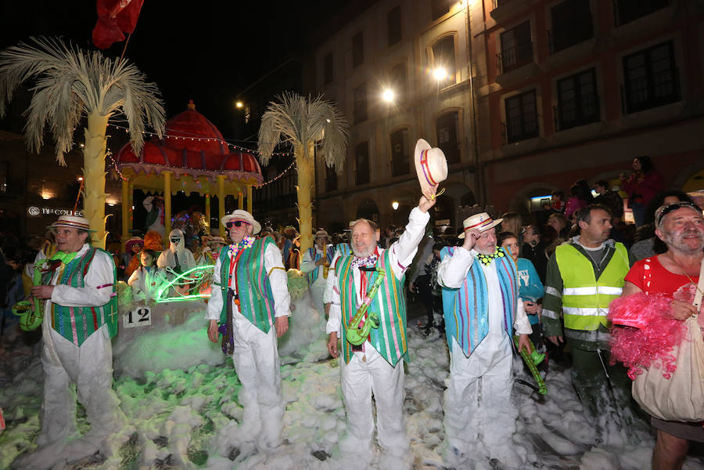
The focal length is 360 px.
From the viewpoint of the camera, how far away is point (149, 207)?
10.7 m

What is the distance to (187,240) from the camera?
37.2ft

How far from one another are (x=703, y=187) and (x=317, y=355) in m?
14.1

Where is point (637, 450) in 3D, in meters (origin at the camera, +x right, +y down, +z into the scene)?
(2.56, 1.93, 3.24)

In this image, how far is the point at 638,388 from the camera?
93.0 inches

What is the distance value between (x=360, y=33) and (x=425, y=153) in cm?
2352

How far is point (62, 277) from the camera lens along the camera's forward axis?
3.71 m

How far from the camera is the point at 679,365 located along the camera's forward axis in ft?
7.00

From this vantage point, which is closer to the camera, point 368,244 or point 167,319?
point 368,244

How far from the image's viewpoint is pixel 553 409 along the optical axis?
4.09m

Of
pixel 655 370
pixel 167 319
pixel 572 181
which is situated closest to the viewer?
pixel 655 370

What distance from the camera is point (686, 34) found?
11.6 m

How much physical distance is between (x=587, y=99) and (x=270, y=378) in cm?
1571

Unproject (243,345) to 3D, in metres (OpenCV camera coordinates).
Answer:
(-1.15, 1.16, 3.83)

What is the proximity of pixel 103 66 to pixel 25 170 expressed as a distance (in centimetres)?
2392

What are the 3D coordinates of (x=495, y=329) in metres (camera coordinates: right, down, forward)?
(1.31, 0.86, 3.31)

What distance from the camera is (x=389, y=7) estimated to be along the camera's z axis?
69.0 ft

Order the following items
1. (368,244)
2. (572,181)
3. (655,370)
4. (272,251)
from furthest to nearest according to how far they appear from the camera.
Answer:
(572,181) → (272,251) → (368,244) → (655,370)

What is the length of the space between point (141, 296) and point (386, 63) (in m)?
19.6

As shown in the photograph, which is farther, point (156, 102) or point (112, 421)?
point (156, 102)

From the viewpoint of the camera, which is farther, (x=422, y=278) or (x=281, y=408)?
(x=422, y=278)

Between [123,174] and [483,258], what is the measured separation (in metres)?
9.99

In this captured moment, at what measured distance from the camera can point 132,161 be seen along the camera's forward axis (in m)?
9.30
